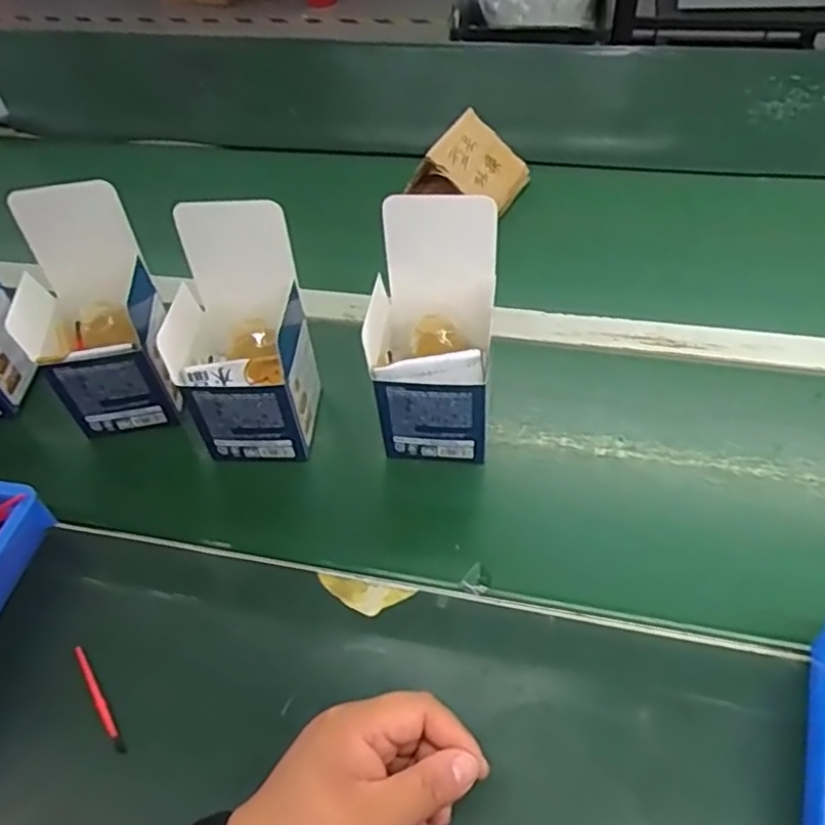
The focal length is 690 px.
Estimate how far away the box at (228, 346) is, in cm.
52.2
